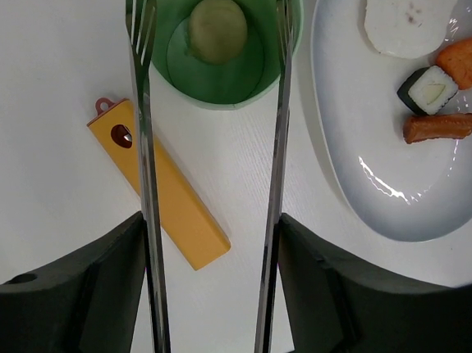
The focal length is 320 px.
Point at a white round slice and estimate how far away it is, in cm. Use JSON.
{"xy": [409, 11], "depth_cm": 31.7}
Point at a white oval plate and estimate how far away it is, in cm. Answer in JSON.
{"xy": [414, 192], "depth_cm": 37.1}
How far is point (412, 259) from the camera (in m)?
0.396
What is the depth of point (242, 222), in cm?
38.1
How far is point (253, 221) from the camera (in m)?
0.381
